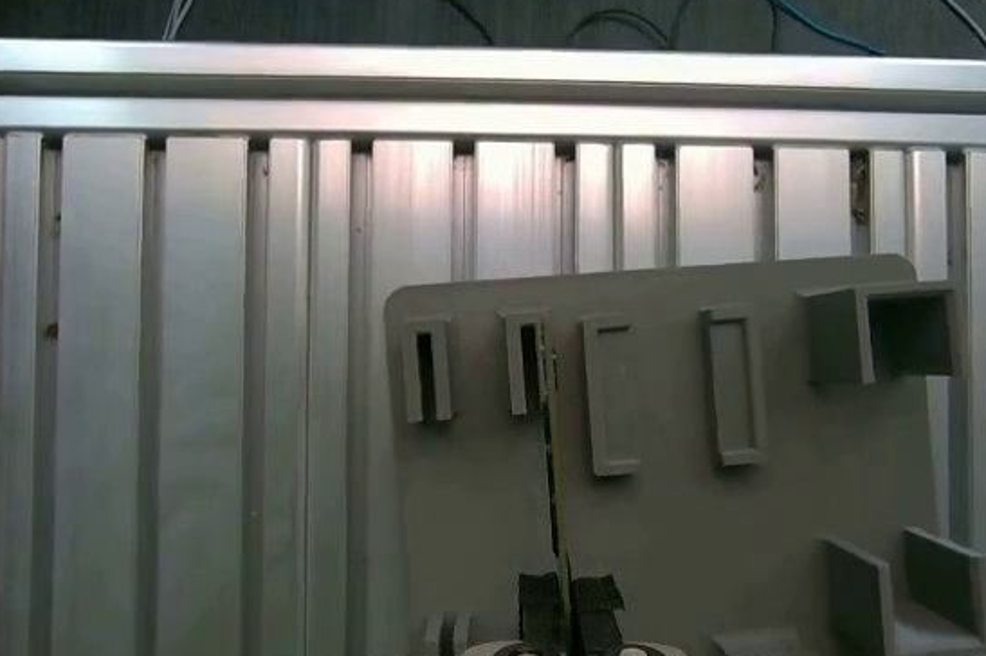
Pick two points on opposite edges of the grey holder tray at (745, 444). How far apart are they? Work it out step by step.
Real span: about 20.5 cm
Opposite edges: (402, 519), (933, 484)
Span in pixels = sqrt((933 - 402)^2 + (519 - 484)^2) = 532 px
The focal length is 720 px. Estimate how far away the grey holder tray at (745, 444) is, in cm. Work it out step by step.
Depth = focal length * real span / span in pixels = 720 * 20.5 / 532 = 27.7 cm
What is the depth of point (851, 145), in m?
0.287
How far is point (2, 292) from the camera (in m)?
0.274
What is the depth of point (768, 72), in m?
0.285
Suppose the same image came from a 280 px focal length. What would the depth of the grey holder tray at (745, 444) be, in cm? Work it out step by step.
Depth = focal length * real span / span in pixels = 280 * 20.5 / 532 = 10.8 cm
